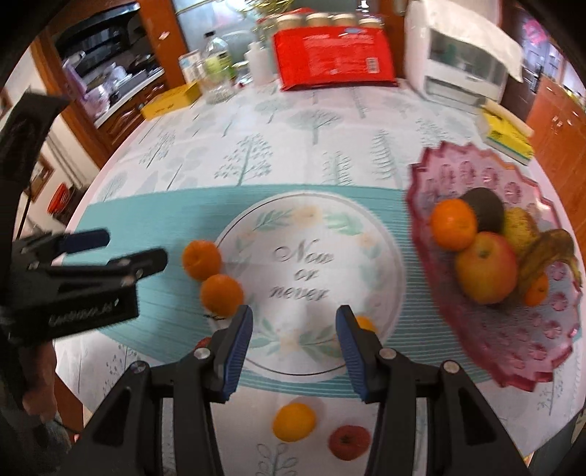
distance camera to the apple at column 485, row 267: 0.14 m
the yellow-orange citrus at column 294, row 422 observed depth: 0.13 m
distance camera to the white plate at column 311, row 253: 0.22 m
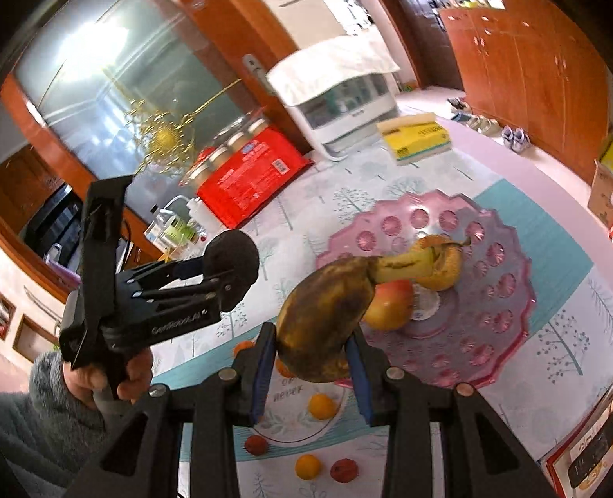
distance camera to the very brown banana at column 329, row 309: 0.10 m
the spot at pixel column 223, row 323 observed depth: 0.45 m
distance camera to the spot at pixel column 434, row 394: 0.06 m
